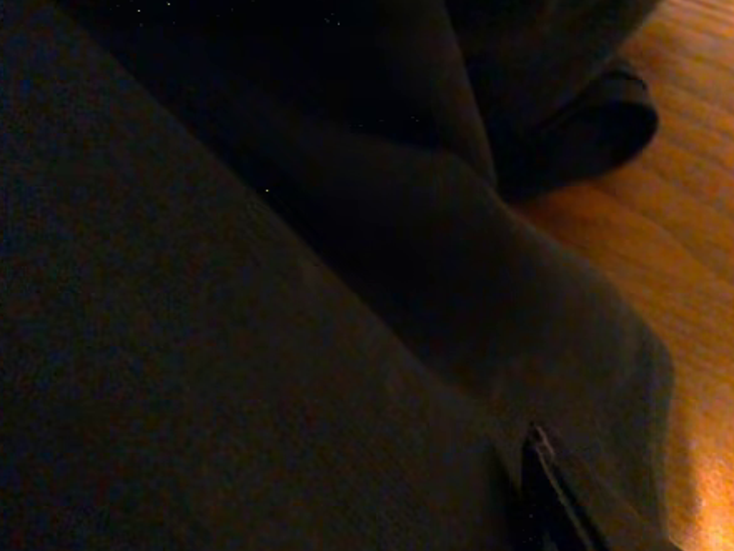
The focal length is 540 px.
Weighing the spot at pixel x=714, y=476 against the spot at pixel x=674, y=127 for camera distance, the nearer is the spot at pixel x=714, y=476.
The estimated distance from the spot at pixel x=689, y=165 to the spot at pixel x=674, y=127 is 16 mm.
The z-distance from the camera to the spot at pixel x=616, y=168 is 187 mm.
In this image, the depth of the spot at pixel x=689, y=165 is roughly 178 mm.
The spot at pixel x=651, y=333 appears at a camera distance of 168 mm.
